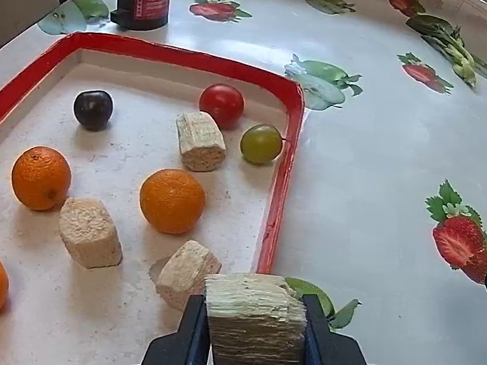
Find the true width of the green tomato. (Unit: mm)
28 mm

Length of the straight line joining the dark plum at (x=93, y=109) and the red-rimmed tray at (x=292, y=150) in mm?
136 mm

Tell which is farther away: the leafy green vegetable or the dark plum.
The leafy green vegetable

